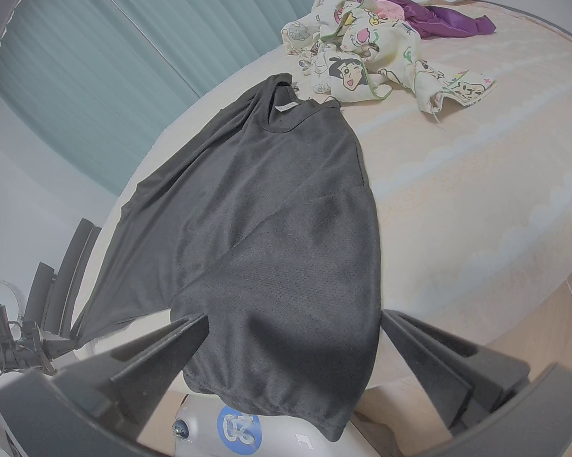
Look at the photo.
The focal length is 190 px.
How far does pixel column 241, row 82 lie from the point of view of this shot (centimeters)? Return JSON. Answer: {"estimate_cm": 59.4}
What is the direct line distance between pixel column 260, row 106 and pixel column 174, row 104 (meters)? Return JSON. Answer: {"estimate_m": 1.667}
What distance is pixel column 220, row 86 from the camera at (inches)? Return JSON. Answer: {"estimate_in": 34.9}
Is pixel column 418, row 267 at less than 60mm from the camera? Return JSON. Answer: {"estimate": false}
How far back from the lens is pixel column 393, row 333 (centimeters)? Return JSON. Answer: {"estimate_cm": 7.4}
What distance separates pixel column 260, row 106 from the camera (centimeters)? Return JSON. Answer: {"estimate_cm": 23.8}
